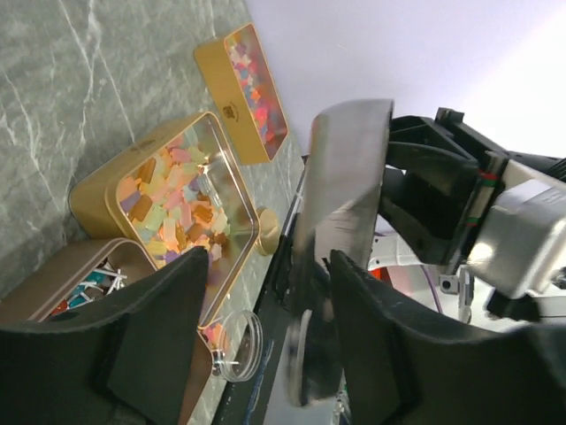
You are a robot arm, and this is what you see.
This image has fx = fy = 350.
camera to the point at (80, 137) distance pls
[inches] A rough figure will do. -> 12
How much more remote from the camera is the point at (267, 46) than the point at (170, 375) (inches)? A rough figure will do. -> 24
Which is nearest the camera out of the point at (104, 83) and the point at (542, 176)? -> point at (542, 176)
